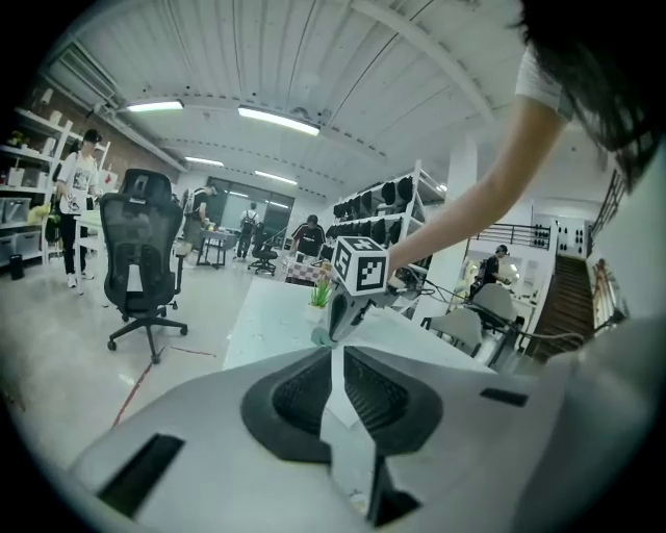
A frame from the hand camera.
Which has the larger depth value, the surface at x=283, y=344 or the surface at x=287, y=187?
the surface at x=287, y=187
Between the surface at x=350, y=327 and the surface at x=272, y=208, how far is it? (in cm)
513 cm
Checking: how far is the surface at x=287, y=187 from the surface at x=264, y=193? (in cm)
75 cm
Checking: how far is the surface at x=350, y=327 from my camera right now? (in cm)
28 cm
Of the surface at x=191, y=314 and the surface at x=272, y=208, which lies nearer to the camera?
the surface at x=191, y=314
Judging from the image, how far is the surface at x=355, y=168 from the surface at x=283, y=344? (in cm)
387 cm
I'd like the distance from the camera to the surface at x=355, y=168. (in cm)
324 cm
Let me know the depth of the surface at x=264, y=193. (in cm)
446 cm
